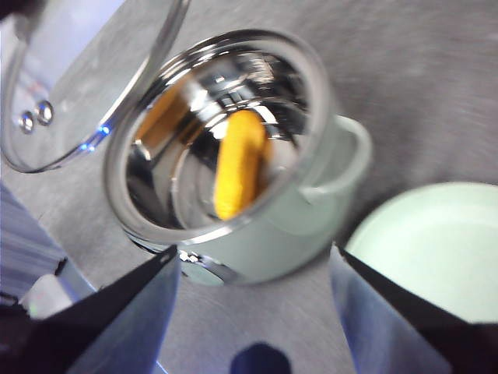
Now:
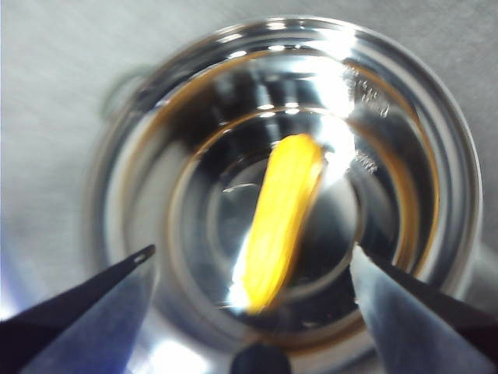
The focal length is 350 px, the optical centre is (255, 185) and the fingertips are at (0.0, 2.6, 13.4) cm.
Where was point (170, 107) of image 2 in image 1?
[158, 109]
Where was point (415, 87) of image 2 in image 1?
[278, 45]
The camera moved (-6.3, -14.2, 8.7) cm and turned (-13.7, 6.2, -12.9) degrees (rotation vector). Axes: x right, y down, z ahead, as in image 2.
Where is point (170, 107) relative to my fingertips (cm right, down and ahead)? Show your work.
Match in image 1: (158, 109)
Lens distortion: small
With the camera's turn undone = (158, 109) rotated by (13.7, -6.2, 12.9) degrees = (137, -17)
Disparity in y = -17 − 107 = -124 px
Pixels from centre = -17 − 185 = -202 px
Depth = (focal length × move down − pixels from centre × move ahead) ÷ disparity = (350 × (-14.2) − (-202) × 8.7) ÷ (-124) = (-4970 − (-1757.4)) ÷ (-124) = -3212.6 ÷ (-124) = 25.9 cm
Right of the camera = (x − centre x) × depth ÷ focal length = (170 − 255) × 25.9 ÷ 350 = -6.3 cm
Down from the camera = (y − centre y) × depth ÷ focal length = (107 − 185) × 25.9 ÷ 350 = -5.8 cm
From the fingertips = (right, down, depth) − fingertips = (-6.3, -5.8, 25.9) − (0.0, 2.6, 13.4) = (-6.3, -8.4, 12.5) cm
Is that point where the fingertips would close? no
